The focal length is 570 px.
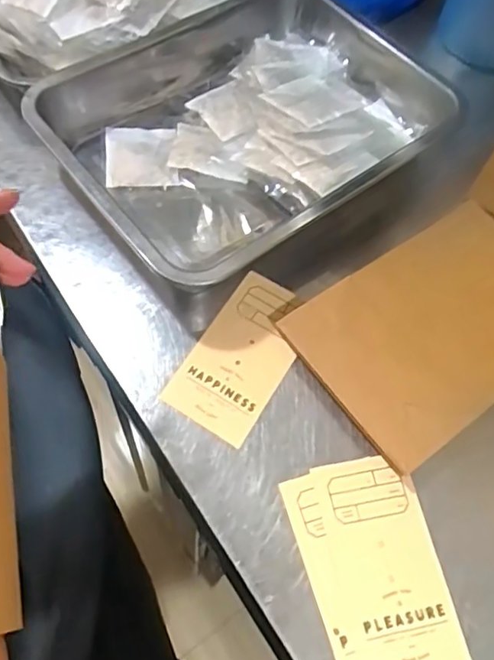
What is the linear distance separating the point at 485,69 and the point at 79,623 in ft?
2.201

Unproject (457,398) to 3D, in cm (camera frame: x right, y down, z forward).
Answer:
(16.1, 5.2, 44.7)

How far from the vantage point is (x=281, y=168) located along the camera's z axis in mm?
510

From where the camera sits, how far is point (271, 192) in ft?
1.706

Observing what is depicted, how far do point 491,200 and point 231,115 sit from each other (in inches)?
10.40

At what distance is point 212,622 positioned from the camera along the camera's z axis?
1.107m

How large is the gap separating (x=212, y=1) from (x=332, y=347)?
40.0 centimetres

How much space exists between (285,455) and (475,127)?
1.588ft

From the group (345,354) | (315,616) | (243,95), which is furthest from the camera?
(243,95)

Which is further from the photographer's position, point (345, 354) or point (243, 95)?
point (243, 95)

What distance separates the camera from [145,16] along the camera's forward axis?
0.551m

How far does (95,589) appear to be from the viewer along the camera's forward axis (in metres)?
0.442

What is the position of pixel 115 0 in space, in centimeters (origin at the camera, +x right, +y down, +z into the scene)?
(-13.1, -32.8, 54.8)

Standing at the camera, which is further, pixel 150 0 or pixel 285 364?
pixel 150 0

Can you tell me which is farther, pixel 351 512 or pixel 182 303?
pixel 182 303

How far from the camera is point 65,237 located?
0.511 metres

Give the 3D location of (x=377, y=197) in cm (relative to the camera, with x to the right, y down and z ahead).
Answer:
(13.6, -13.8, 59.4)

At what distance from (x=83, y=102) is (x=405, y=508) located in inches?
17.82

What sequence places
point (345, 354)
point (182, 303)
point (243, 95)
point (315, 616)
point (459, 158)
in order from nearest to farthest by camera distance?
1. point (315, 616)
2. point (345, 354)
3. point (182, 303)
4. point (243, 95)
5. point (459, 158)

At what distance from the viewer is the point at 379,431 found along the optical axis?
427 millimetres

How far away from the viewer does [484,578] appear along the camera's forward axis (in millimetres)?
410

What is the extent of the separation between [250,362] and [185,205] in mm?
176

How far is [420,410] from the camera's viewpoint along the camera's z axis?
1.439 ft
